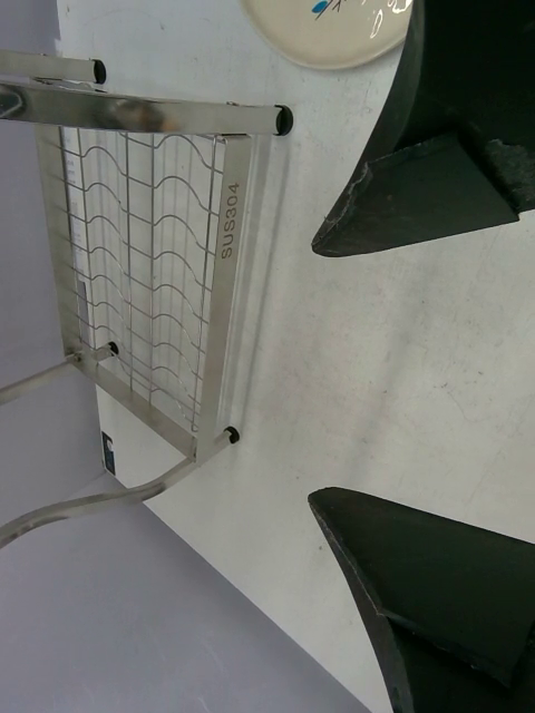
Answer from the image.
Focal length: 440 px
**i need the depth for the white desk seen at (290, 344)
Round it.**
46 centimetres

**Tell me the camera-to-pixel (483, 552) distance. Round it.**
10 centimetres

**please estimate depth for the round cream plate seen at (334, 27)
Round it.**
31 centimetres

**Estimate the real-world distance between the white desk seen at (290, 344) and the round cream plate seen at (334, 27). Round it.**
27 centimetres

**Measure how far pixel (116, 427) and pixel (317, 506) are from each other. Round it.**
74 centimetres

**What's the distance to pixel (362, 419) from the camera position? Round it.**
44 centimetres

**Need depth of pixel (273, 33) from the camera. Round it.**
34 centimetres

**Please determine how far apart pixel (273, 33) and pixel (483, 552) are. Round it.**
38 centimetres

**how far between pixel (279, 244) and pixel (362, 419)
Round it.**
19 centimetres

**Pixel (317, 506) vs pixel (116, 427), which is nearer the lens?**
Pixel (317, 506)

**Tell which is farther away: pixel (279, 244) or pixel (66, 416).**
Pixel (66, 416)

